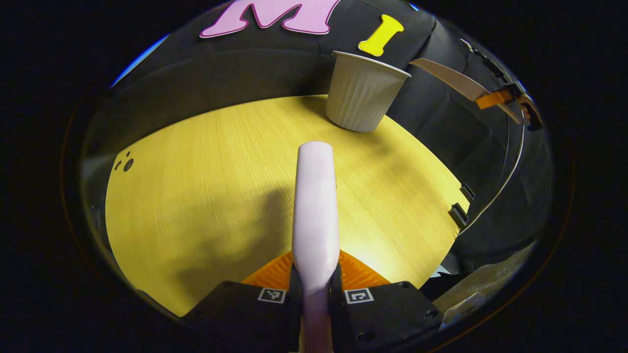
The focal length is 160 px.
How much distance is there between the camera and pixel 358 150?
0.38m

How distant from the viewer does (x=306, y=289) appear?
0.293ft

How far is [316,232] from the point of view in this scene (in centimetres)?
11.4

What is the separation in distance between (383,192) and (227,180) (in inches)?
12.64

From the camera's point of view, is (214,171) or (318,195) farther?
(214,171)

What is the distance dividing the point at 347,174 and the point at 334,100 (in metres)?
0.25

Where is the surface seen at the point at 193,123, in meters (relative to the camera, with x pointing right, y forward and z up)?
(-0.356, 0.337, 0.191)

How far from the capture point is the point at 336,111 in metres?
0.40

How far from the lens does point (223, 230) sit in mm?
209

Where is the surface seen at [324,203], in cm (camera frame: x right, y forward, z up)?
(1.0, 12.9, -2.2)

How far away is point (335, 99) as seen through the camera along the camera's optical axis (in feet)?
1.25

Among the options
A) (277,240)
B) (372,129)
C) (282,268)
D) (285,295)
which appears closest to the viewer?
(285,295)

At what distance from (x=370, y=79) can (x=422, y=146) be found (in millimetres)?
382

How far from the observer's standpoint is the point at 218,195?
9.49 inches

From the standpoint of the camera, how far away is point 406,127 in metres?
0.54

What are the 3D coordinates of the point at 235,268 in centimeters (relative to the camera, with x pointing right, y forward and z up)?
(-11.5, 17.8, -14.9)

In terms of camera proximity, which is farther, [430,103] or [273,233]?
[430,103]

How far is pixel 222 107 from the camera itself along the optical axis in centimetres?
39.1

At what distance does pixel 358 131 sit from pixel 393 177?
18.8cm

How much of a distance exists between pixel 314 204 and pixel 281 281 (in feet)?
0.24

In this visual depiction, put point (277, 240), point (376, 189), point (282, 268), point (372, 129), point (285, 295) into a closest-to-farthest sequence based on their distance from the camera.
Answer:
1. point (285, 295)
2. point (282, 268)
3. point (277, 240)
4. point (376, 189)
5. point (372, 129)

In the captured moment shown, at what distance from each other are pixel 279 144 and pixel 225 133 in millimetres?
150

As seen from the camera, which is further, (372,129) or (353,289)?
(372,129)
